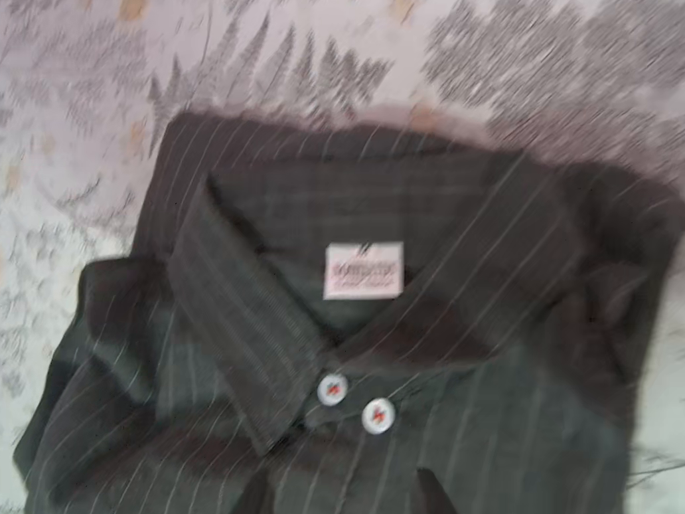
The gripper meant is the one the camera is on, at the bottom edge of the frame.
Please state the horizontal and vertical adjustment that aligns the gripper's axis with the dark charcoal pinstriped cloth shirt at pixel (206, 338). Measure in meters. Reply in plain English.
The gripper should go 0.060 meters left and 0.040 meters down.
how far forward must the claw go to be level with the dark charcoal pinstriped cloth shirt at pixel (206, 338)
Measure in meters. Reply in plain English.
About 0.103 meters.
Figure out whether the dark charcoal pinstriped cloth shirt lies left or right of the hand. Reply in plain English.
Left!
